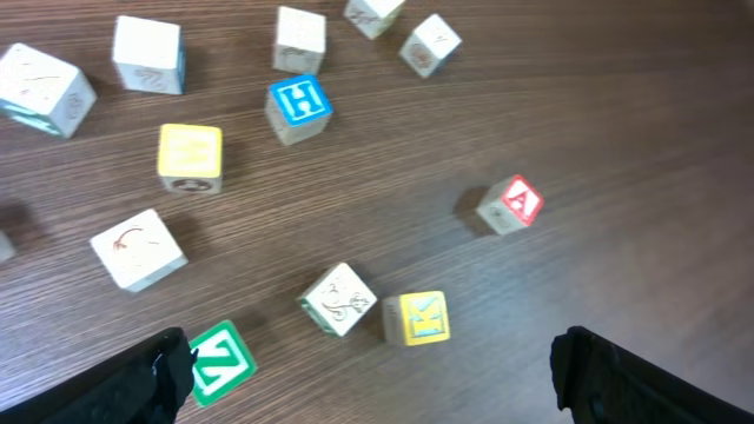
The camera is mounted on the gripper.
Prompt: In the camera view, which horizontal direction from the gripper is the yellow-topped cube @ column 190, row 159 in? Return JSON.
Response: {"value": "left"}

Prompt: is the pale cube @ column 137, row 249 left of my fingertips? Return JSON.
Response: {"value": true}

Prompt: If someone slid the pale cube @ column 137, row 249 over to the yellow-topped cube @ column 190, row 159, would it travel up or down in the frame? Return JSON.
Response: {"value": "up"}

